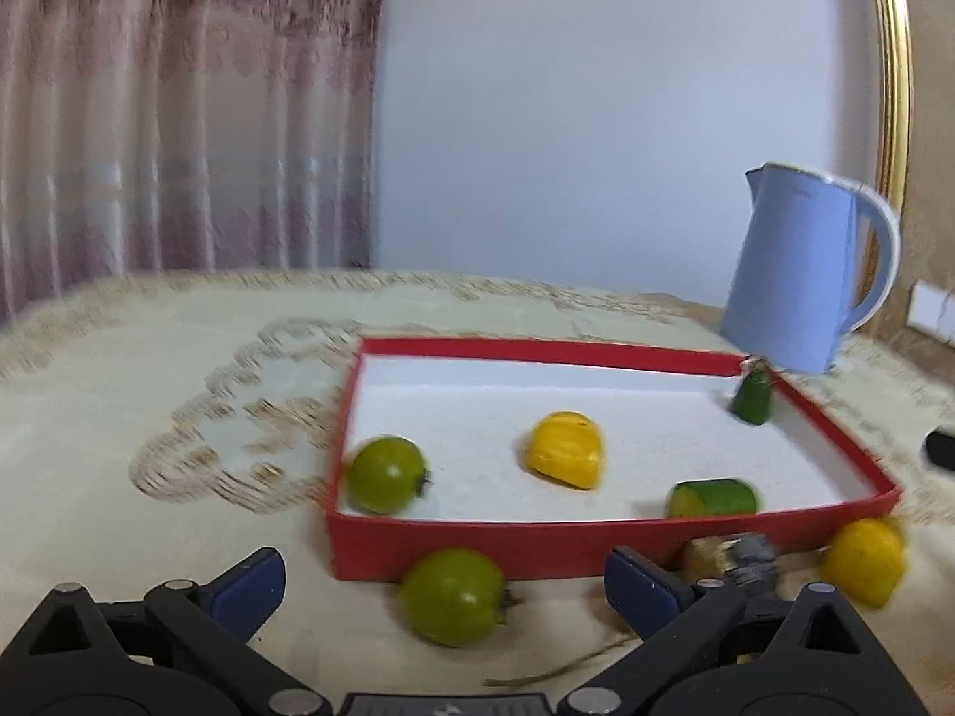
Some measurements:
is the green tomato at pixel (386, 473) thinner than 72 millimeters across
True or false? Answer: True
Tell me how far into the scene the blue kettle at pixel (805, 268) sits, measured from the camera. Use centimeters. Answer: About 43.4 centimeters
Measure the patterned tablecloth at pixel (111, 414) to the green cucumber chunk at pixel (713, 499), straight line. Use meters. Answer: About 0.358 meters
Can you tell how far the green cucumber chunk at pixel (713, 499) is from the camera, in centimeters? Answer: About 20.0 centimeters
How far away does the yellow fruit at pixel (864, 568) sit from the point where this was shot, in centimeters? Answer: About 17.8 centimeters
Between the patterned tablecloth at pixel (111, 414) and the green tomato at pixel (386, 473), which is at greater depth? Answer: The patterned tablecloth
